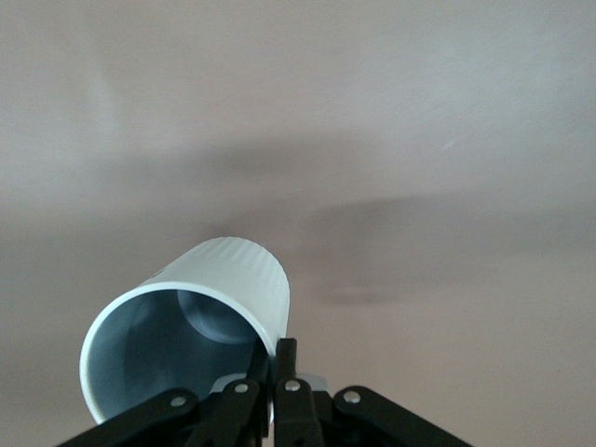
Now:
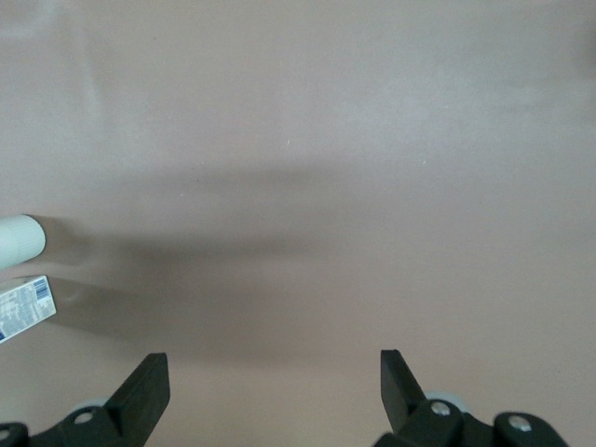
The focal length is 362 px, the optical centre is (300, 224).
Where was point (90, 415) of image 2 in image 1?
on the gripper
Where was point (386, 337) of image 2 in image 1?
out of view
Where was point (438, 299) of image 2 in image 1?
out of view
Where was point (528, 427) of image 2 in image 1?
on the gripper
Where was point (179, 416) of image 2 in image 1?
out of view
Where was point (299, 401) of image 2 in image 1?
out of view
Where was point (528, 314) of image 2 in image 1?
out of view
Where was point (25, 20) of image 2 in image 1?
out of view
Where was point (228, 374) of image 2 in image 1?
out of view
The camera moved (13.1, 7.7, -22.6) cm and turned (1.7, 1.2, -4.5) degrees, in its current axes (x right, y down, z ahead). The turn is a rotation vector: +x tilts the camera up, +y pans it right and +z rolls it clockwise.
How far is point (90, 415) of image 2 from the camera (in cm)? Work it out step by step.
Same point in image 1: it moves with the camera, so can't triangulate
Estimated depth ≈ 10.3 cm
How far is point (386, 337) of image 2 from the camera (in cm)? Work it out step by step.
Same point in image 1: out of view, so can't triangulate
Estimated depth ≈ 57.0 cm
